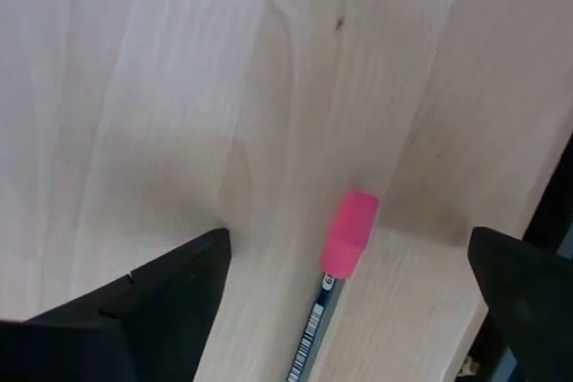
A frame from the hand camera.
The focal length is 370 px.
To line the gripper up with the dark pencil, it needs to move 0.3 in to the left.
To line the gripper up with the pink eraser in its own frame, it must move 0.2 in up.
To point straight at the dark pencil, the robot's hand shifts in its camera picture down.
